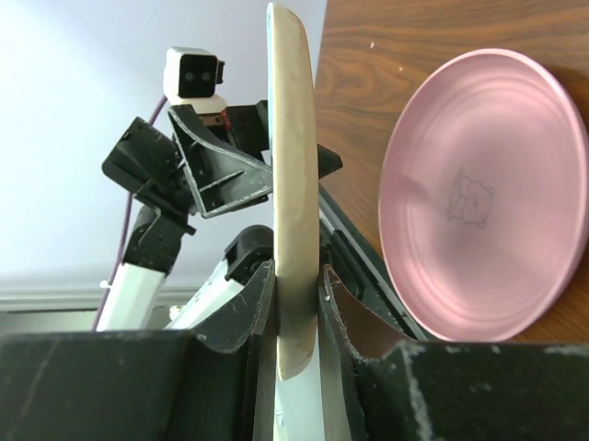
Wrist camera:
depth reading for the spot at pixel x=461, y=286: 274 mm
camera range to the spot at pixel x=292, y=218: 116 mm
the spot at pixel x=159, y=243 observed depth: 411 mm
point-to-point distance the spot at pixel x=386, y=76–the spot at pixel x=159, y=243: 317 mm
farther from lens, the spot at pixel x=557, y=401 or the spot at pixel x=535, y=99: the spot at pixel x=535, y=99
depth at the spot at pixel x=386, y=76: 401 mm
